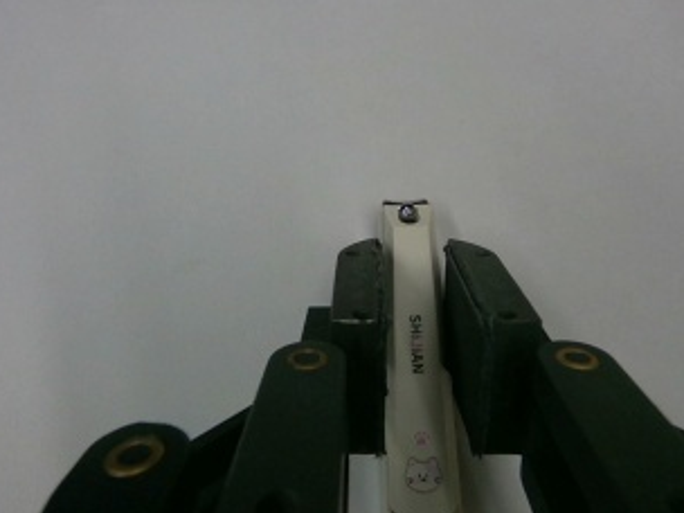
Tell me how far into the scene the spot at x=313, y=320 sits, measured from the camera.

~8.6 cm

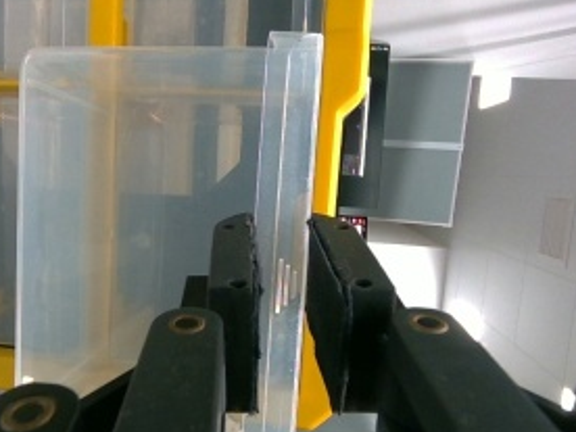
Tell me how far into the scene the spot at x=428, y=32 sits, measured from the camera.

~156.5 cm

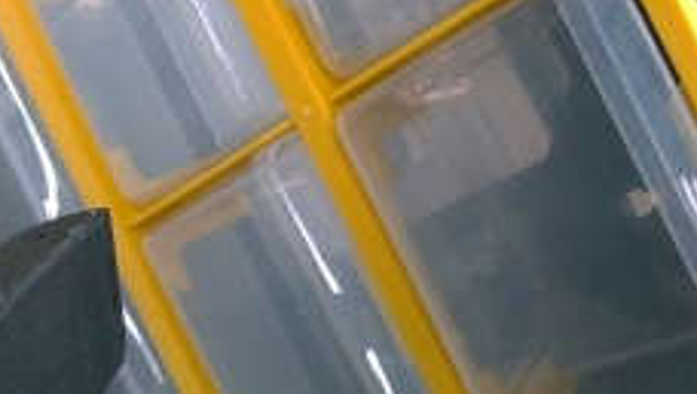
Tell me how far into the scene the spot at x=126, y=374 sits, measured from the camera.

~24.4 cm

